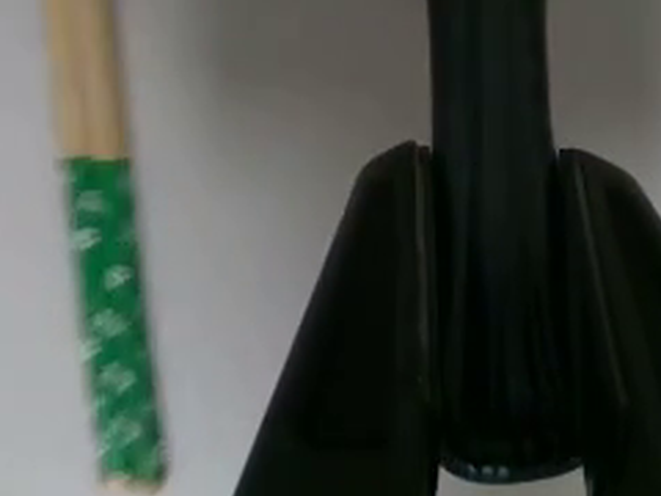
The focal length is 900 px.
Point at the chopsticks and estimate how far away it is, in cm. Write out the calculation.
Location: (81, 122)
Edges: (54, 102), (122, 94)
Size in pixels = √((122 - 54)² + (102 - 94)²) = 68 px
True size ≈ 1.5 cm
Depth = focal length × true size / size in pixels = 900 × 1.5 / 68 = 19.9 cm
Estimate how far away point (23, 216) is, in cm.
20.1
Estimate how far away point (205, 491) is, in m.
0.208
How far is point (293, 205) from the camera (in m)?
0.198
